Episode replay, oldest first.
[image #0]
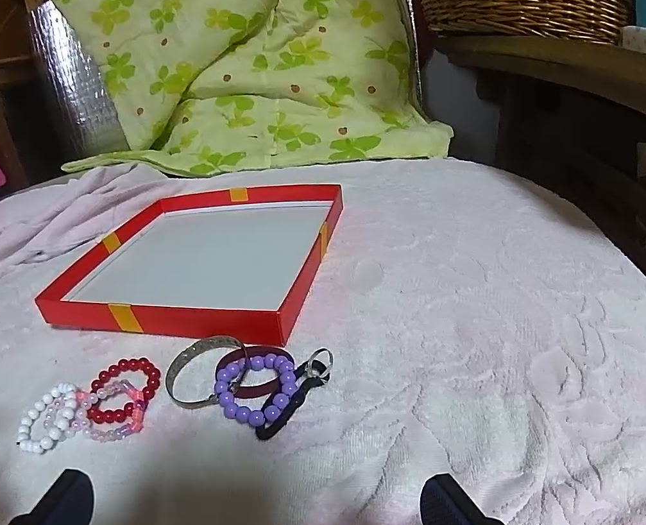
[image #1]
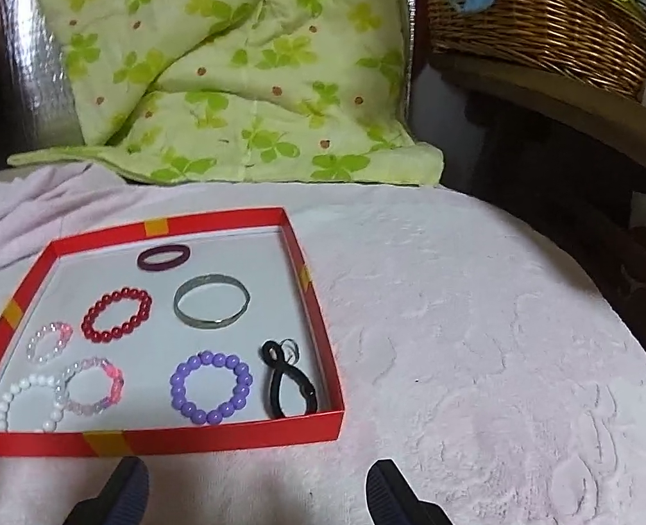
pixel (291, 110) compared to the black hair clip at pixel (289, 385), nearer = black hair clip at pixel (289, 385)
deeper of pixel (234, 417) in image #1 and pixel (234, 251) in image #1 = pixel (234, 251) in image #1
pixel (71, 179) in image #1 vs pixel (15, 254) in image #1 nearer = pixel (15, 254) in image #1
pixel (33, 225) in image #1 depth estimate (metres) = 0.442
